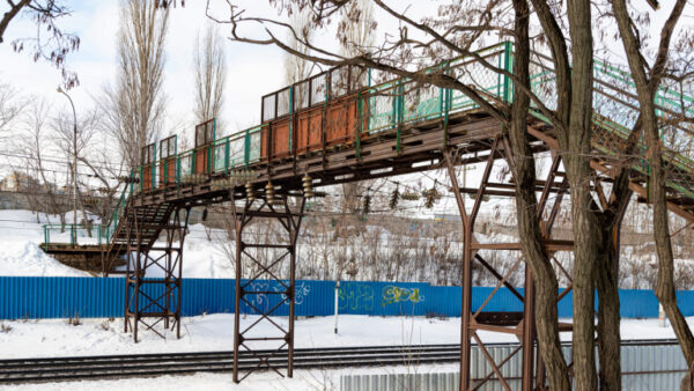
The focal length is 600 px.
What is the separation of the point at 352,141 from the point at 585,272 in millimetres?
6731

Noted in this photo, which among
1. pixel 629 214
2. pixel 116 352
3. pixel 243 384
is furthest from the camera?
pixel 629 214

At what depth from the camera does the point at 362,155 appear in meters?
12.0

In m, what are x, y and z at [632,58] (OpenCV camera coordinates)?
(2.94, -1.41, 6.21)

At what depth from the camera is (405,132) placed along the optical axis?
1085 cm

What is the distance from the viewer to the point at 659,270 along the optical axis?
20.5 ft

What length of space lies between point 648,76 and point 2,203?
4806 centimetres

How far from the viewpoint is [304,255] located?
1550 inches

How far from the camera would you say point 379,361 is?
1872cm

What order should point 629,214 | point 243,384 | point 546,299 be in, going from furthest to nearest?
1. point 629,214
2. point 243,384
3. point 546,299

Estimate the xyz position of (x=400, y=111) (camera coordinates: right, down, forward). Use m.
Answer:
(0.96, -1.49, 10.70)

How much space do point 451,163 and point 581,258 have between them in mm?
3619

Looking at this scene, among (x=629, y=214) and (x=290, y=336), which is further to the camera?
(x=629, y=214)

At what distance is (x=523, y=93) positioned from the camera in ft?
22.4

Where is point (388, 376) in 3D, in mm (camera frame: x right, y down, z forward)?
(757, 3338, 11102)

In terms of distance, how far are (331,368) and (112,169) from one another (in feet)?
102

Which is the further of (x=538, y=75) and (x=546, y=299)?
(x=538, y=75)

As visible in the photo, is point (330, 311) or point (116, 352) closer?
point (116, 352)

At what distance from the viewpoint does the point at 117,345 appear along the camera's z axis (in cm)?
2198

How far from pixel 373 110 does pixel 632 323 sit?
2719 centimetres

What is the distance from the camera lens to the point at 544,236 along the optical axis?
865 cm

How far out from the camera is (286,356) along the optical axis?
801 inches

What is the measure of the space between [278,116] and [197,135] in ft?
20.3
